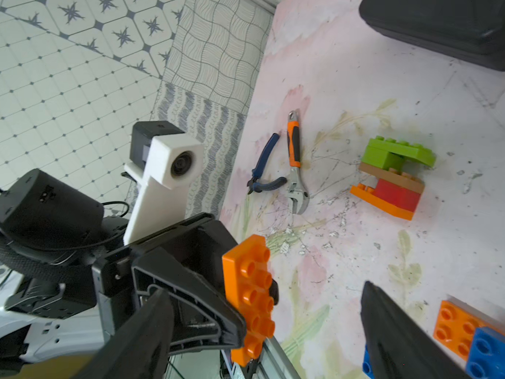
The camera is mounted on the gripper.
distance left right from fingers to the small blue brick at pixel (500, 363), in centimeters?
right: 15.7 cm
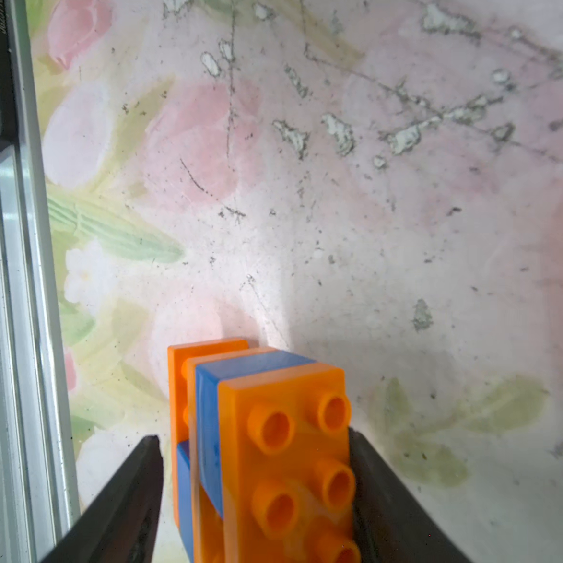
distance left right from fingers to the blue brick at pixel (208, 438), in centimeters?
left: 1.1 cm
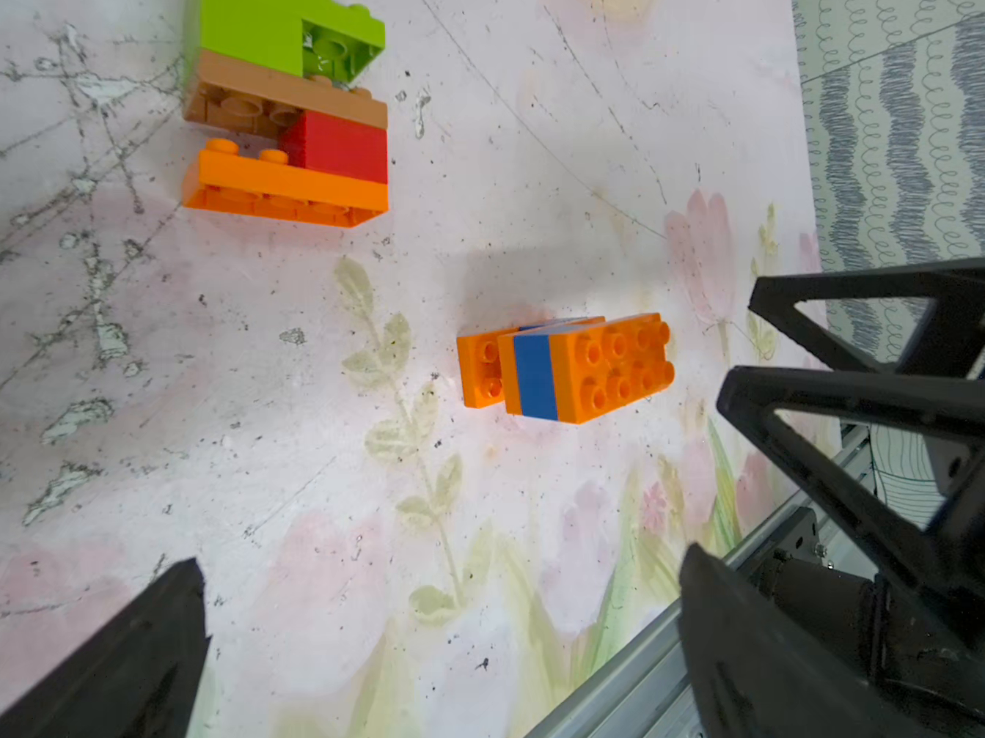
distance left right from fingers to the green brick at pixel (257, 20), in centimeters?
left: 5.9 cm
